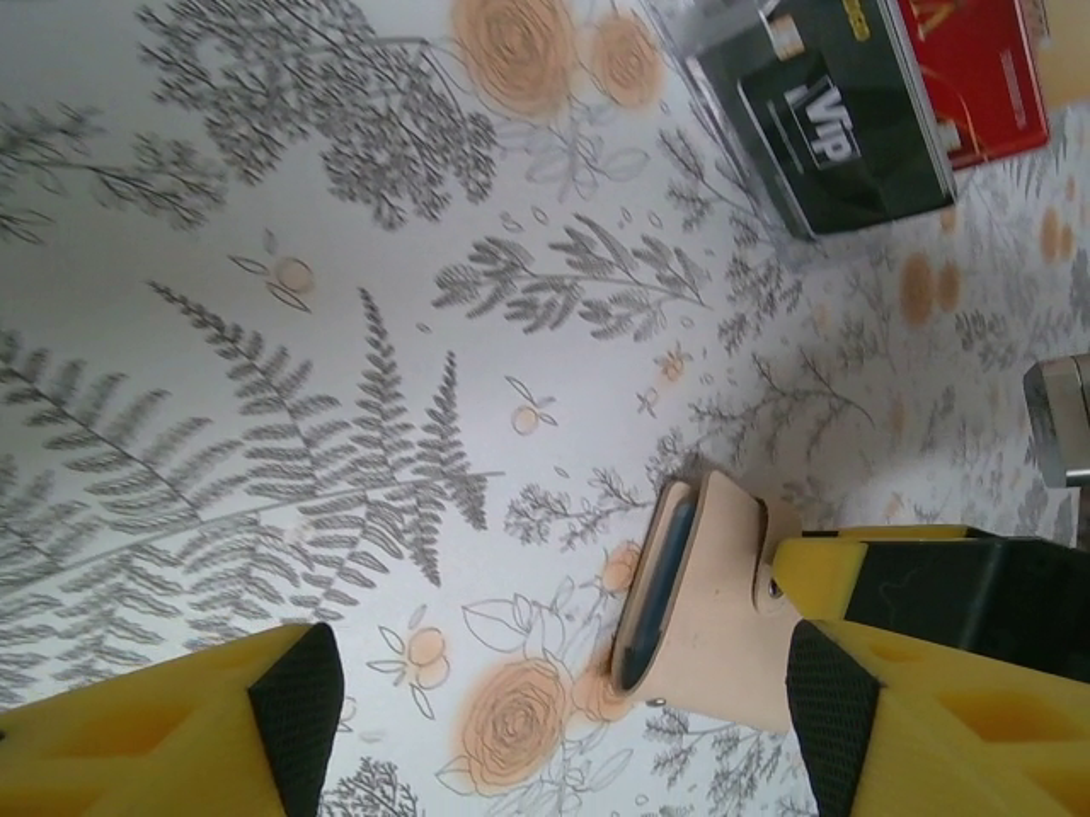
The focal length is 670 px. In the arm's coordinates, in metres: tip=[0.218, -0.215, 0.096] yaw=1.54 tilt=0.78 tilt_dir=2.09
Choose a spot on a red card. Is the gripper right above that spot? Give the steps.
Red card: pixel (971, 43)
Going straight down, the gripper lands at: (335, 538)
Error right in the picture ≈ 0.182 m
Error up in the picture ≈ 0.138 m
Picture right, in the arm's axes = (cos(yaw), sin(yaw)) = (cos(1.54), sin(1.54)) = (0.031, 1.000)
Picture up, in the arm's axes = (-sin(yaw), cos(yaw)) = (-1.000, 0.031)
Move = error right · picture right + error up · picture up = 0.182 · (0.031, 1.000) + 0.138 · (-1.000, 0.031) = (-0.132, 0.186) m
Goal = tip + move = (0.218, -0.215) + (-0.132, 0.186) = (0.086, -0.029) m
Length of the move = √((-0.132)² + 0.186²) = 0.228 m
Lined up (within 0.02 m)? 0.228 ≥ 0.02, so no
